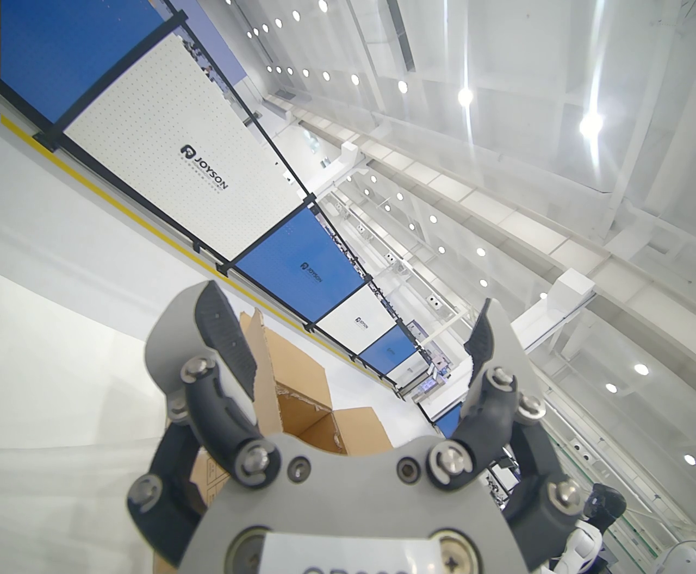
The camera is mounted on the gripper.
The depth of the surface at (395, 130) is 979 cm.
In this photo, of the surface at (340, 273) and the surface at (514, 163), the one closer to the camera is the surface at (340, 273).
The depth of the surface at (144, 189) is 189 cm.
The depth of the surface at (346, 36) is 799 cm.
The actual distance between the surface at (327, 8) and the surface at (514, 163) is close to 758 cm.
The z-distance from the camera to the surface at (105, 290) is 126 cm.
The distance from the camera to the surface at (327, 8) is 750 cm.
